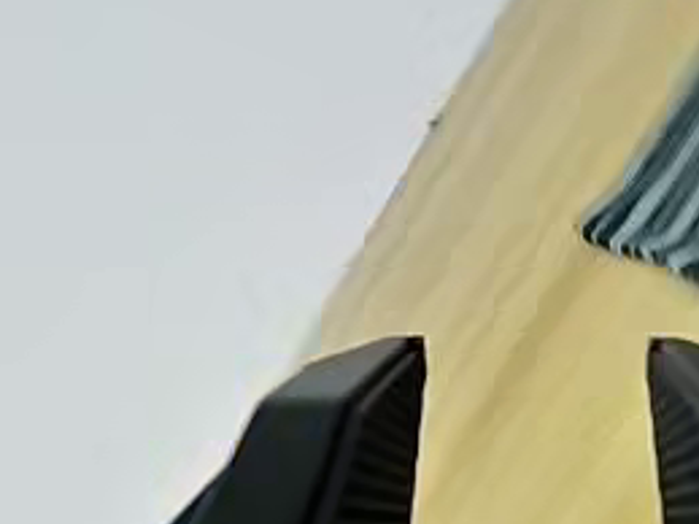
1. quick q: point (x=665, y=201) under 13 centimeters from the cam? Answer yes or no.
no
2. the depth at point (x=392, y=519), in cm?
That's 8.0 centimeters.
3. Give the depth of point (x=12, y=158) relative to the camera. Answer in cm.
It's about 78.2 centimeters away.
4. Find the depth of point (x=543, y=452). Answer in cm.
I'd estimate 30.4 centimeters.
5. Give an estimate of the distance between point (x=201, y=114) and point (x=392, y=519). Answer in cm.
73.5 centimeters or so.
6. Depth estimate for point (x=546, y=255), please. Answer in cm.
The camera is 39.9 centimeters from point (x=546, y=255).
